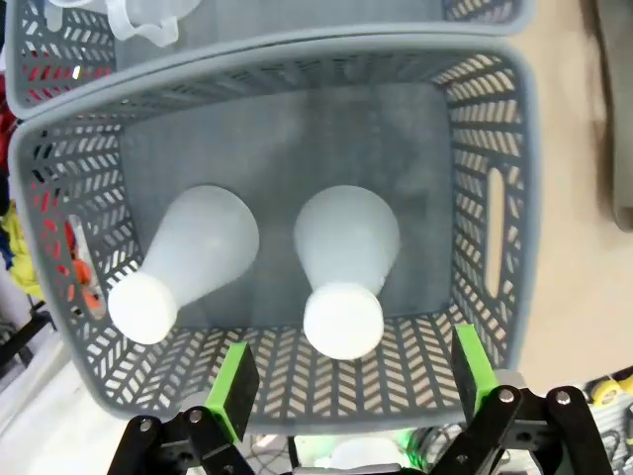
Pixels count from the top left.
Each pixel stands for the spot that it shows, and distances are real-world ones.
**Question:** Can you measure the spot at pixel (13, 171) to the spot at pixel (181, 139)?
**Answer:** Roughly 14.2 centimeters

**Question:** What's the distance from my viewpoint to the spot at pixel (297, 401)?
**Answer:** Roughly 23.8 centimeters

**Question:** Estimate how far from the lens the spot at pixel (15, 158) is.
**Answer:** Roughly 16.6 centimeters

**Question:** Camera distance of the spot at pixel (13, 171)?
**Answer:** Roughly 16.9 centimeters

**Question:** Can you tell how far the spot at pixel (609, 385) is from the camera?
**Answer:** Roughly 47.2 centimeters

**Question:** Next, the distance between the spot at pixel (467, 209) and the spot at pixel (104, 220).
**Answer:** Roughly 29.1 centimeters

